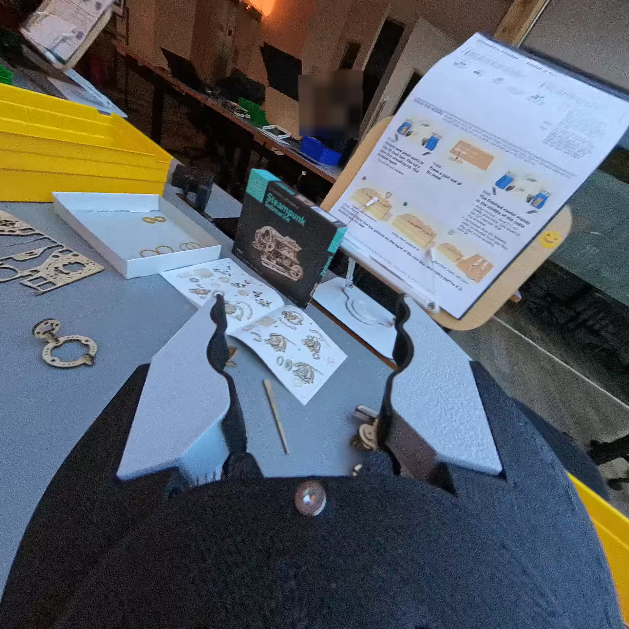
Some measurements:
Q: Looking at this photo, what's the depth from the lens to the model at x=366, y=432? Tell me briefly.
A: Looks like 0.313 metres.
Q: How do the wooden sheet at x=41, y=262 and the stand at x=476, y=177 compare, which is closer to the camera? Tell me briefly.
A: That would be the wooden sheet.
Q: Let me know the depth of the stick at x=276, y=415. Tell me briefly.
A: It's 0.315 metres away.
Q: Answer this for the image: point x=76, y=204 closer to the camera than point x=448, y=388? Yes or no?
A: no
